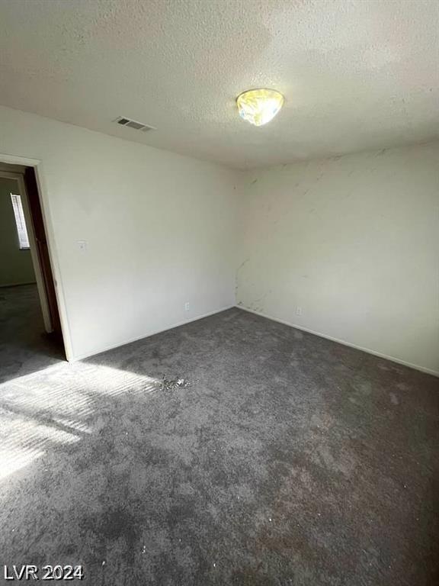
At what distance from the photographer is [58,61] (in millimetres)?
1392

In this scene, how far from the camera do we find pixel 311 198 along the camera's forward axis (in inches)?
131

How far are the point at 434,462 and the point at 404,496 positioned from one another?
44cm

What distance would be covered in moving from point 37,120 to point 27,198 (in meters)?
1.08

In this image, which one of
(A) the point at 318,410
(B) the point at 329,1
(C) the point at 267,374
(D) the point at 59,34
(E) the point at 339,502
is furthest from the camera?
(C) the point at 267,374

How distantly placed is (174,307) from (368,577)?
10.2 feet

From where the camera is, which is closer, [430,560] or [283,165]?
[430,560]

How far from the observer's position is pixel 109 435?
6.06 ft

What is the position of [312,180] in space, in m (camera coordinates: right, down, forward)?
(1.21, -1.47, 3.29)

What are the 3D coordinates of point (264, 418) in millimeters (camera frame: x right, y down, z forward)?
(363, 1022, 2055)

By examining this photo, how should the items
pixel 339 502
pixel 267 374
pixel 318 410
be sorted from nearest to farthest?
pixel 339 502, pixel 318 410, pixel 267 374

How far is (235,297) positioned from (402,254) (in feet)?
8.67

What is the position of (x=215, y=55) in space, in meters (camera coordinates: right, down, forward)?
(-0.02, -1.23, 1.30)

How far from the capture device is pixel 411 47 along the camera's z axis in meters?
1.21

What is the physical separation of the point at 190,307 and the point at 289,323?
1558 mm

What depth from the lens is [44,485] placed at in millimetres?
1488

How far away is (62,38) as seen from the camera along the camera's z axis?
4.01ft

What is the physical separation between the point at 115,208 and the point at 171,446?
242 cm

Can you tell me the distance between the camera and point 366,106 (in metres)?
1.80

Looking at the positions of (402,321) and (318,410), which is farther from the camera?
(402,321)

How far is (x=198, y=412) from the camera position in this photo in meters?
2.10

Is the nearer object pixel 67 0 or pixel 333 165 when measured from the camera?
pixel 67 0

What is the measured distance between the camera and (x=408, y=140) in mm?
2422
